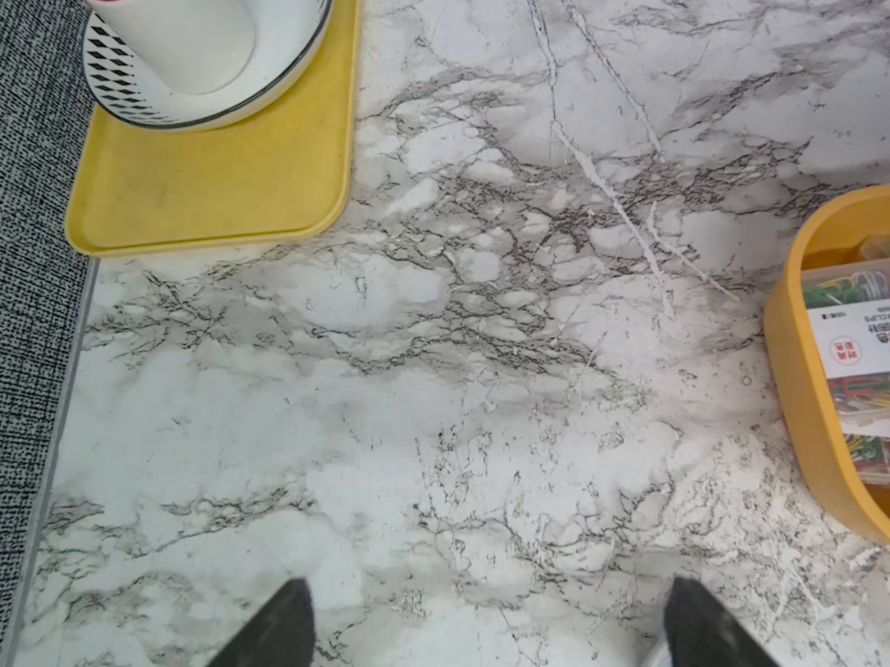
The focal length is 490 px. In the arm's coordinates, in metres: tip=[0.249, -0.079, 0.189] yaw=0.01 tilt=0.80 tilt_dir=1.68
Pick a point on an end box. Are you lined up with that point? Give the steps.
End box: pixel (886, 410)
Spot straight below the gripper: (518, 538)
Offset right in the picture ≈ 0.174 m
Offset up in the picture ≈ 0.054 m
Picture right, in the arm's axes = (cos(yaw), sin(yaw)) = (cos(0.01), sin(0.01)) = (1.000, 0.010)
Picture up, in the arm's axes = (-sin(yaw), cos(yaw)) = (-0.010, 1.000)
Move = offset right × picture right + offset up × picture up = 0.174 × (1.000, 0.010) + 0.054 × (-0.010, 1.000) = (0.173, 0.056) m
Goal = tip + move = (0.249, -0.079) + (0.173, 0.056) = (0.422, -0.023) m
Length of the move = √(0.173² + 0.056²) = 0.182 m
Lined up (within 0.02 m)? 0.182 ≥ 0.02, so no
